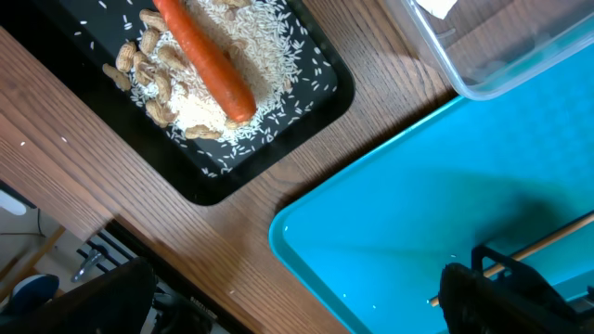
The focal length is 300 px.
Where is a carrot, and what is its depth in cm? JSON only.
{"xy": [227, 87], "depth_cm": 24.1}
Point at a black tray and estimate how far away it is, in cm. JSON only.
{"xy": [42, 22], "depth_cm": 24.8}
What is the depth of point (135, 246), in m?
0.348
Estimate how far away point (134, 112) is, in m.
0.282
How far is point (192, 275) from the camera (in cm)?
38.0
